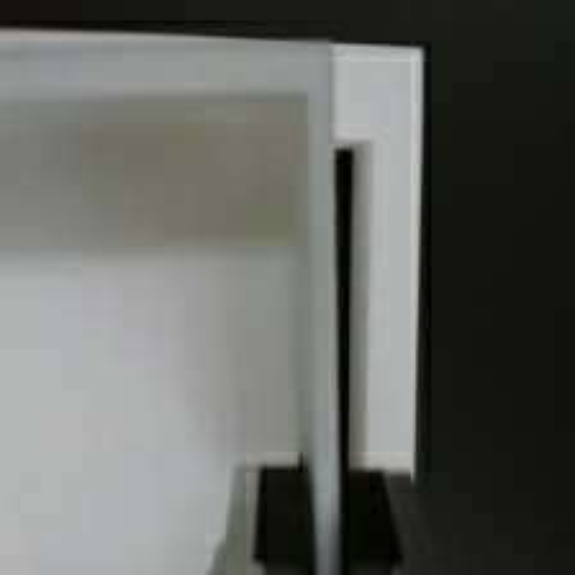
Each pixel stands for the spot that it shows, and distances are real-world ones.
Input: What's the as-the-crow-flies distance from the spot at pixel (96, 283) to the spot at pixel (483, 465)? Answer in a sentence.
Output: It comes to 17.8 centimetres.
Input: What's the as-the-crow-flies distance from the spot at pixel (147, 532) to the spot at pixel (47, 429)? Answer in a sentence.
Output: It comes to 3.9 centimetres.
Input: What's the as-the-crow-flies distance from the spot at pixel (553, 499) to the spot at pixel (204, 255)? Answer in a sentence.
Output: It comes to 18.7 centimetres.
Input: Tell me which of the spot at pixel (553, 499) and the spot at pixel (47, 429) sits nearer to the lens. Answer in a sentence.
Output: Pretty sure it's the spot at pixel (47, 429).
Input: Range to the spot at pixel (483, 465)? Tell me briefly.
Output: Approximately 19.9 centimetres.
Input: Depth to the spot at pixel (147, 532), please. Answer in a sentence.
Output: It's 14.5 centimetres away.
Input: What's the distance to the spot at pixel (191, 396) from the camera position? Answer in a sentence.
Output: I'd say 14.1 centimetres.
Input: the depth at the spot at pixel (96, 283)? Answer in a sentence.
Output: Its depth is about 13.6 centimetres.
